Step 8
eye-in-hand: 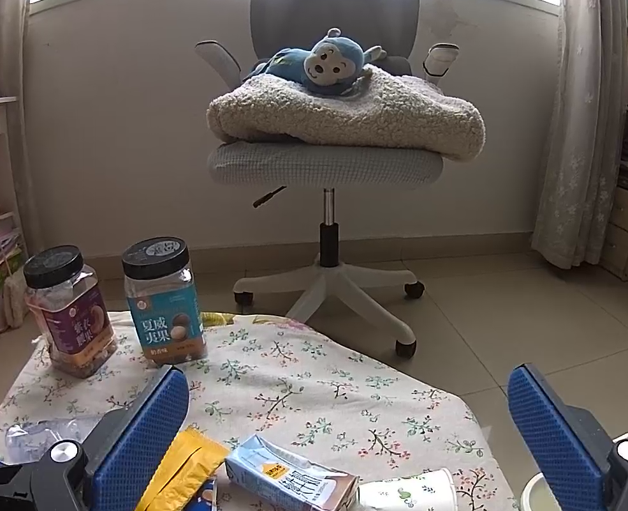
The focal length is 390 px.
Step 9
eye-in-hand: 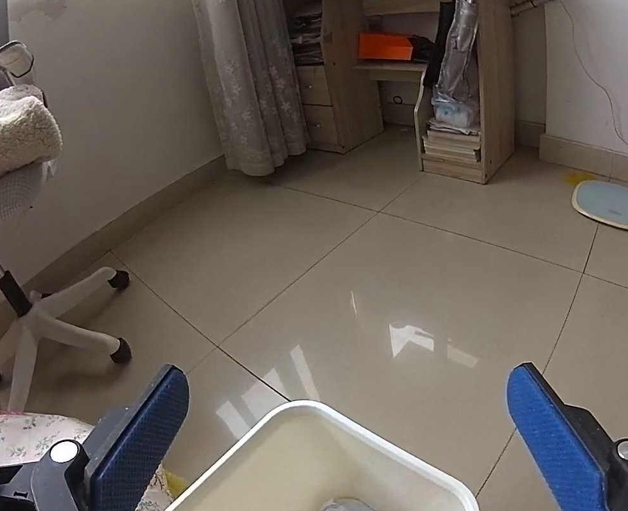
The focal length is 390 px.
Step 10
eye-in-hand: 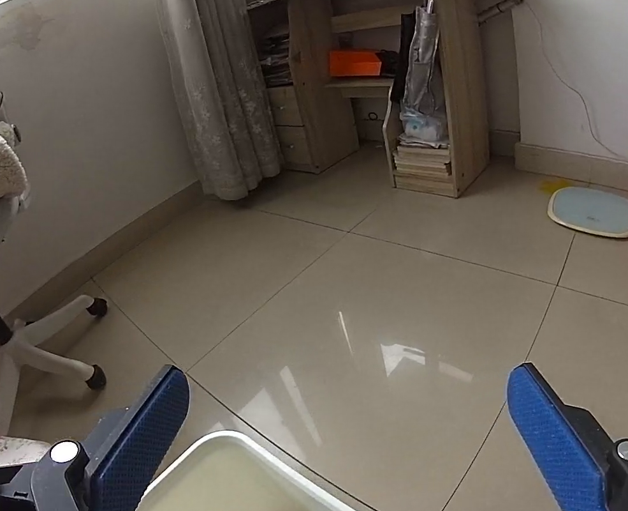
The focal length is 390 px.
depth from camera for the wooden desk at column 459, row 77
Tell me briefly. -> About 985 millimeters from the camera.
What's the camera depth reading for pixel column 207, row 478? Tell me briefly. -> Looks like 343 millimeters.
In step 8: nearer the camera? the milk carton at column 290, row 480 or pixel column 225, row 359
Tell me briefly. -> The milk carton at column 290, row 480 is the nearer one.
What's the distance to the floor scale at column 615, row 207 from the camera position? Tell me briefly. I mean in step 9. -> Roughly 868 millimeters from the viewpoint.
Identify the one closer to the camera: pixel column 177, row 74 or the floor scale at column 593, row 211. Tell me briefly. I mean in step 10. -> The floor scale at column 593, row 211 is closer.
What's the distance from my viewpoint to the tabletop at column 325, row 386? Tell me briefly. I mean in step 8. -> About 468 millimeters from the camera.
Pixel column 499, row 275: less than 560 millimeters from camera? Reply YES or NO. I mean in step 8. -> NO
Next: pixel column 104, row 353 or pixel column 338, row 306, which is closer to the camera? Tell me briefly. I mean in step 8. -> That would be pixel column 104, row 353.
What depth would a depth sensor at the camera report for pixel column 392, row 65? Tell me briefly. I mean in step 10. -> Maybe 1283 millimeters.
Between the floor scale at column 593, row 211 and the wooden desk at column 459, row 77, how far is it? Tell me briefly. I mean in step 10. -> About 538 millimeters apart.
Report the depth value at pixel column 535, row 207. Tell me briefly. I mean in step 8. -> I'd estimate 1496 millimeters.
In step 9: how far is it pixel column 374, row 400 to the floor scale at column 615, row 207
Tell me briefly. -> Just about 872 millimeters.
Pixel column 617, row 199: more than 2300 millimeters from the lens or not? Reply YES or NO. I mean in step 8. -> NO
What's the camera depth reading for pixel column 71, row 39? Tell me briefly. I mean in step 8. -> Looks like 1039 millimeters.
